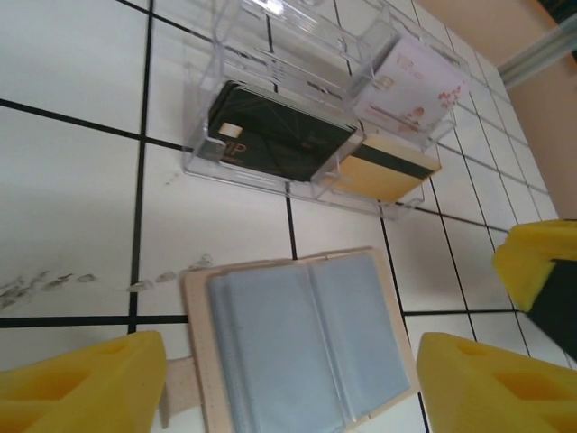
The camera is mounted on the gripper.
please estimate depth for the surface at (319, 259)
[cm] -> Estimated at 24.4 cm.
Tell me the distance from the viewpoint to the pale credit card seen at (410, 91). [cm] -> The camera is 26.0 cm from the pale credit card seen at (410, 91).
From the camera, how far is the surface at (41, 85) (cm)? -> Depth: 17.8 cm.
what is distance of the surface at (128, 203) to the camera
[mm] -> Around 183 mm.
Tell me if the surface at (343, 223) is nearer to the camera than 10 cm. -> nope
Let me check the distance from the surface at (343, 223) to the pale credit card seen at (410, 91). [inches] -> Roughly 4.3 in in a straight line.
